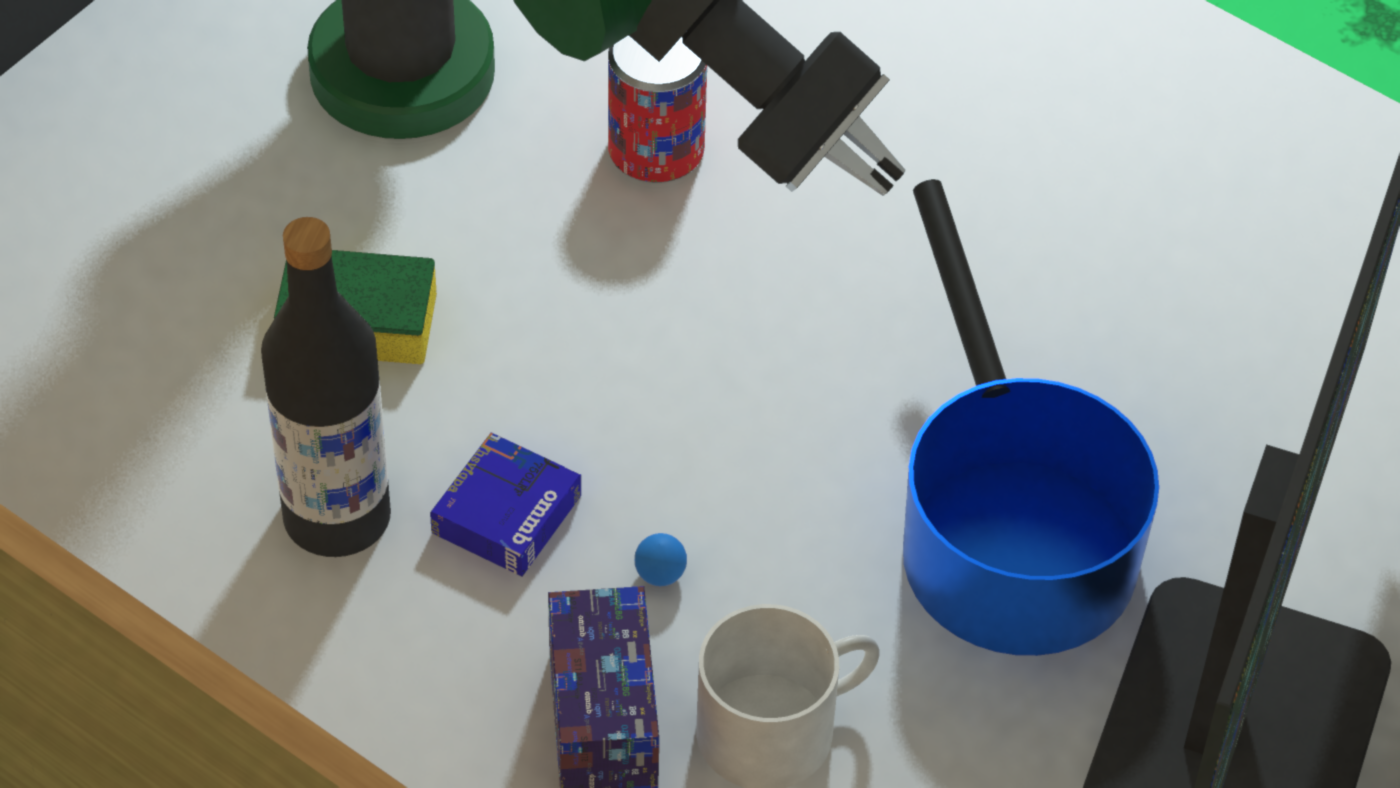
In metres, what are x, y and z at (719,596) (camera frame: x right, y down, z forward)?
(0.014, 0.140, 2.341)

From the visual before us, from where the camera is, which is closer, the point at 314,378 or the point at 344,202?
the point at 314,378

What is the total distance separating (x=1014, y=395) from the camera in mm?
2353

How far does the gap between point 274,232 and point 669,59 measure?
324mm

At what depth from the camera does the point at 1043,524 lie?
2.379 meters

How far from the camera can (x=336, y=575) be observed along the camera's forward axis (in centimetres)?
234.5

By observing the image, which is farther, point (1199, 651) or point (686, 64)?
point (686, 64)

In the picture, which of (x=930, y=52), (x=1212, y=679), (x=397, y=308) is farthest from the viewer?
(x=930, y=52)

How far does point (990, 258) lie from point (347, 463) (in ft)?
1.786

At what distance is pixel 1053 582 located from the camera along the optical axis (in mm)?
2243

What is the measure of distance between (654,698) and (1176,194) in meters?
0.649

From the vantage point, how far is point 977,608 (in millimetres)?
2285

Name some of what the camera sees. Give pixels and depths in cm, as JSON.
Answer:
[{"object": "can", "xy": [655, 111], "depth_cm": 250.4}, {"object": "box", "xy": [603, 689], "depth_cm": 220.0}]

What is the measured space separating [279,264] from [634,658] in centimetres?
48.6

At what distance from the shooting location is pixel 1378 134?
8.593 ft

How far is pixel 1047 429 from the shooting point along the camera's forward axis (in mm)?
2379

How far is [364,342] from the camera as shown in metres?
2.216

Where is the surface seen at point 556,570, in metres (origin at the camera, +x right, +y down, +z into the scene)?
(-0.100, 0.123, 2.351)
